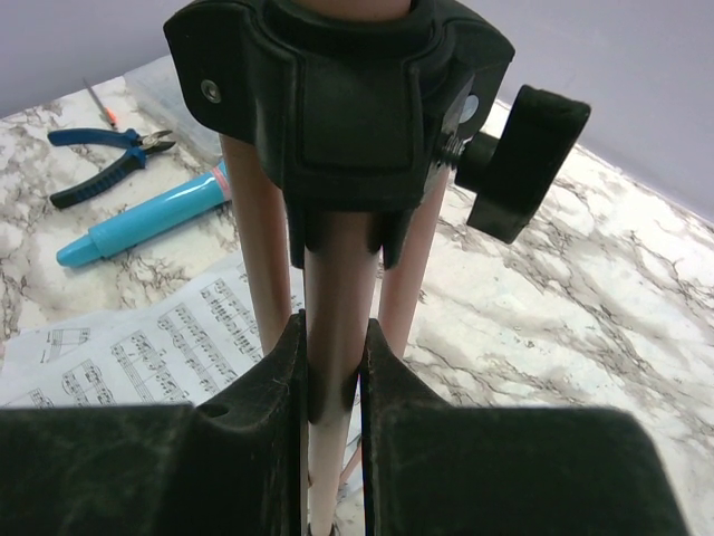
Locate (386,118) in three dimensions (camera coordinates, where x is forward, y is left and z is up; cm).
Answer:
(5.9, -0.4, 2.1)

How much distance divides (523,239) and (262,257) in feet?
1.331

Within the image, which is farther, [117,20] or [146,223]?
[117,20]

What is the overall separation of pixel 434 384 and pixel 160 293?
0.268 m

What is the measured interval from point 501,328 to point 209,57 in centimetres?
37.6

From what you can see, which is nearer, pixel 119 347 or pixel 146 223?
pixel 119 347

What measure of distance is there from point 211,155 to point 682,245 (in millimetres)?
535

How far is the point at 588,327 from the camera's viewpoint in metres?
0.412

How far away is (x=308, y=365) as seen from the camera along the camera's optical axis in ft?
0.329

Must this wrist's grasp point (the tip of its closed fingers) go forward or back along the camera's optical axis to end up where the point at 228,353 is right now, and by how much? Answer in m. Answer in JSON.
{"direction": "forward", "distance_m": 0.230}

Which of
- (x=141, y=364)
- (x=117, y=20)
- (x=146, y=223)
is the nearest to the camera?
(x=141, y=364)

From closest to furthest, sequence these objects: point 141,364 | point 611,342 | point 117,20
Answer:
point 141,364 → point 611,342 → point 117,20

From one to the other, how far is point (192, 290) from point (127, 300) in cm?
6.0

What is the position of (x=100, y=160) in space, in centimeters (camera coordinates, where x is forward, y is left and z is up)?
(51.9, 31.1, 13.3)

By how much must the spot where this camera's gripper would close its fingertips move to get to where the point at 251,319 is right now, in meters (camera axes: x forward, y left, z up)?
(0.250, 0.094, -0.025)

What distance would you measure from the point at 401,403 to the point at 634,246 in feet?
1.629

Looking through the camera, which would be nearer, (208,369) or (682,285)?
(208,369)

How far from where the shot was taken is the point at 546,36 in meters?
0.547

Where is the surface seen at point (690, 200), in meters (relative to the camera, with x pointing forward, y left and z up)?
(0.516, -0.394, 0.085)

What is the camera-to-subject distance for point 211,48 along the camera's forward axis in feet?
0.251

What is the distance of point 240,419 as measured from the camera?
6.9 cm

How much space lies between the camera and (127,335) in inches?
15.09

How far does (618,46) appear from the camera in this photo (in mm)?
495

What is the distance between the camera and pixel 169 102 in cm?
53.4

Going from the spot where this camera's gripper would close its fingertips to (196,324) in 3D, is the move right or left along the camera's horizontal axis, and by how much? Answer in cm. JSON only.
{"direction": "left", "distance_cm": 14.2}

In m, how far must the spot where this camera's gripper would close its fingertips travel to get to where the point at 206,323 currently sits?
0.281

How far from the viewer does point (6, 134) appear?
53.9 cm
